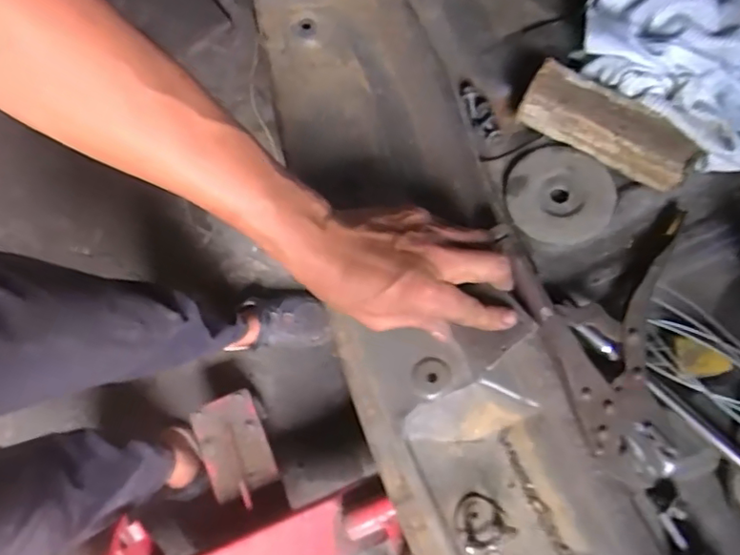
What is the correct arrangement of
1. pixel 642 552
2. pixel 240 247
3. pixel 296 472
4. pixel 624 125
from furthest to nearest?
pixel 240 247 > pixel 296 472 > pixel 624 125 > pixel 642 552

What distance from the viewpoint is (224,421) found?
1067 millimetres

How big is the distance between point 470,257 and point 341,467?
86.3 centimetres

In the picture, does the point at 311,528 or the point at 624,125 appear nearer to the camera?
the point at 624,125

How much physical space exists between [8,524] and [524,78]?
2.210 ft

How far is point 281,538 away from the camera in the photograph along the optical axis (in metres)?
0.942

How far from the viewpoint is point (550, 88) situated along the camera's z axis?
475 mm

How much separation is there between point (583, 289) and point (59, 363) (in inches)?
20.58

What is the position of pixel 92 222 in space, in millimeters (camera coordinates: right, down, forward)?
(-627, -124, 1287)

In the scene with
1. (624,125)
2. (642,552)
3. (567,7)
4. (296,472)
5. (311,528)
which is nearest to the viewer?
(642,552)

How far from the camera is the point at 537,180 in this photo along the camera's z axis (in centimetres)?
48.9

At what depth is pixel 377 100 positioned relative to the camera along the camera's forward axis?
0.511 meters

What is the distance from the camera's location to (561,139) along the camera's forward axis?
0.495 m

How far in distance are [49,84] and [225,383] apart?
994mm

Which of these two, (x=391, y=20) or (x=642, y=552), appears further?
(x=391, y=20)

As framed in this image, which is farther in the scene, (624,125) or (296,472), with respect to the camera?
(296,472)

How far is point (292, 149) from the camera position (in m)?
0.506

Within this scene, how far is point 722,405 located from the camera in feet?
1.444

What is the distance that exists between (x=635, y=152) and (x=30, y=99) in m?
0.427

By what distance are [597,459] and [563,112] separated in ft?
0.902

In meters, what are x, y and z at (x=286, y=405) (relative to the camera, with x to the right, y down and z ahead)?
(-0.173, 0.265, 1.180)

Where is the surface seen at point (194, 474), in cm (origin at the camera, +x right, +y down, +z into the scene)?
(-33.2, 37.1, 107.6)

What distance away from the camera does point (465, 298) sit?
39.9 cm
